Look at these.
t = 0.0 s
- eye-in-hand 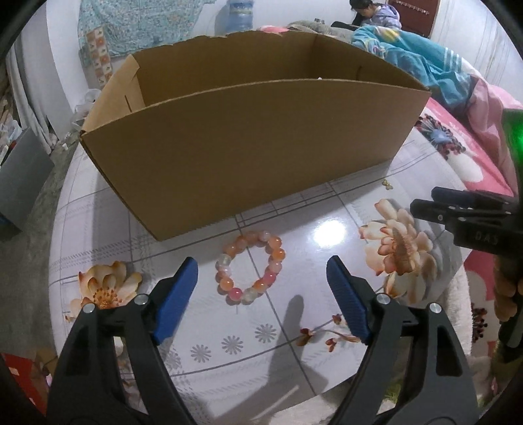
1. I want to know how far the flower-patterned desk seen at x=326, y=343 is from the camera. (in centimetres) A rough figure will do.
12
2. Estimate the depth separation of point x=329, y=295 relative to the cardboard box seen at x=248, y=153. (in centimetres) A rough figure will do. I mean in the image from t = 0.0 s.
2
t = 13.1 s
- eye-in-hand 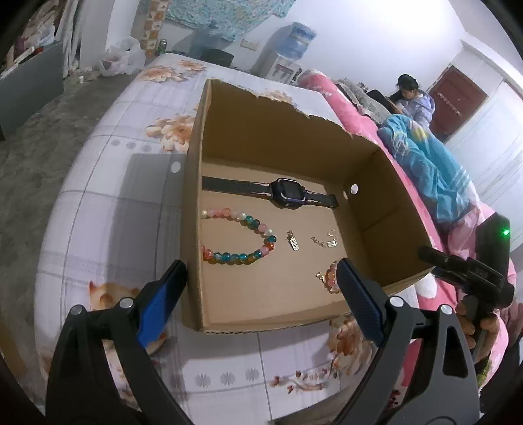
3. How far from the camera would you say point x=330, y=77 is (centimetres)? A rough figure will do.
177
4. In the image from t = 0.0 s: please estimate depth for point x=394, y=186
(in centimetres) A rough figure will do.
20
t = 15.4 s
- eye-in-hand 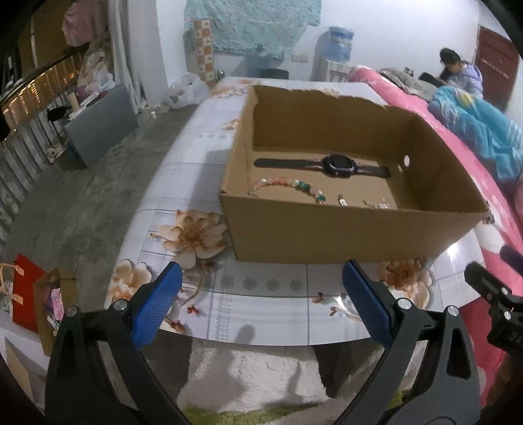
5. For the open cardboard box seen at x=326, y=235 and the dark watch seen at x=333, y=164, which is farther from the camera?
dark watch
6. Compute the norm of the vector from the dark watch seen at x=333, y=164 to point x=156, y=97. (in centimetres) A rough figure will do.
188
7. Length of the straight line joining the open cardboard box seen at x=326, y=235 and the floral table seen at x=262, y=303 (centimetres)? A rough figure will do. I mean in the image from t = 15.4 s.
10
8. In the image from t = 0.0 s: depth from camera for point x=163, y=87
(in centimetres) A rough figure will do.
22
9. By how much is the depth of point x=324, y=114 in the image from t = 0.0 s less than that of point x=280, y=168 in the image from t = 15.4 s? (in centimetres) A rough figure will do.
19
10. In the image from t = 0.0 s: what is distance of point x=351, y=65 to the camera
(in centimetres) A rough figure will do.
22
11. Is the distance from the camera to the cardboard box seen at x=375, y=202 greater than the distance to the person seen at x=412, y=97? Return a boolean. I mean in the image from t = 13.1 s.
false
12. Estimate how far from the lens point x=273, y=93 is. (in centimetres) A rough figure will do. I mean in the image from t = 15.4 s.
26
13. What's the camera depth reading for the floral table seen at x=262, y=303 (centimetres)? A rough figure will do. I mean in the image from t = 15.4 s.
19
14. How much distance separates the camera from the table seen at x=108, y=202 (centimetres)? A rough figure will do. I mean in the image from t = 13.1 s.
17
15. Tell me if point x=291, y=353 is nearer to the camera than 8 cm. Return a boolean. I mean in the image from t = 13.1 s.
false
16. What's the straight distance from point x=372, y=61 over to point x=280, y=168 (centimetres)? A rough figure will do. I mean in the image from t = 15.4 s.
218
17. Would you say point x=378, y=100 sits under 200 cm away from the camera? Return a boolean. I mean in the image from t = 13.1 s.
true
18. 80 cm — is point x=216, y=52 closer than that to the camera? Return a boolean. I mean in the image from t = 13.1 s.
false
